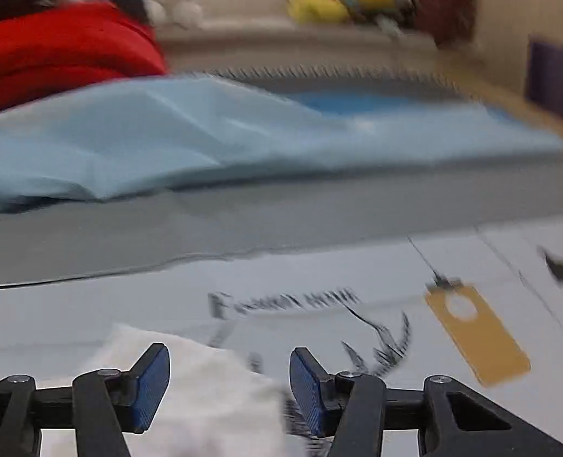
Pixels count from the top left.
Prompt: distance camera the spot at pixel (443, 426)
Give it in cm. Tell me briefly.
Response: Maybe 7.0 cm.

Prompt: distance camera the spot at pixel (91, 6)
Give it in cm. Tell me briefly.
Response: Maybe 61.4 cm.

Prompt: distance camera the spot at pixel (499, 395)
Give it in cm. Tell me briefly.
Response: Maybe 26.1 cm.

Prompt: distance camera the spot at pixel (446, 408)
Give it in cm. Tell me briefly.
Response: Maybe 7.7 cm.

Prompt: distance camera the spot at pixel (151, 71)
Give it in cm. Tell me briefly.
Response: Maybe 57.7 cm.

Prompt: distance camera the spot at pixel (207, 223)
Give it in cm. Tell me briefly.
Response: Maybe 44.6 cm.

